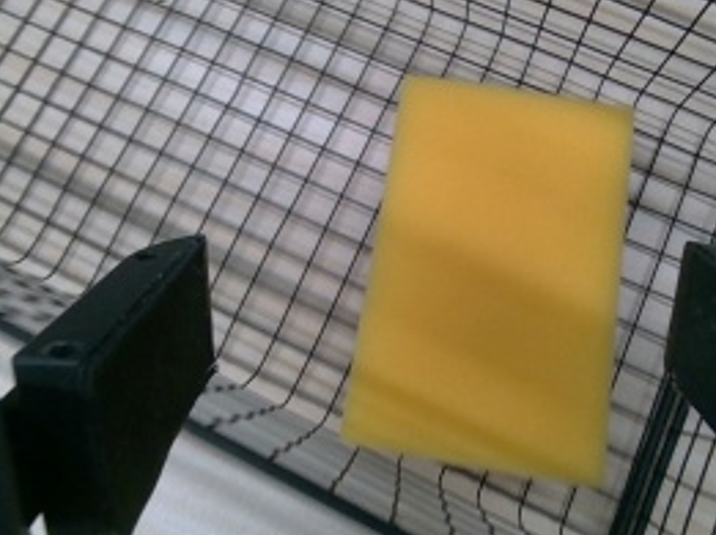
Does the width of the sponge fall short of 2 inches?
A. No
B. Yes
A
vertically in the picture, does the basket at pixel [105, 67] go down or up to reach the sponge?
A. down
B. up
A
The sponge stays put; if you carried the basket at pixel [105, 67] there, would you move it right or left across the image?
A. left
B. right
B
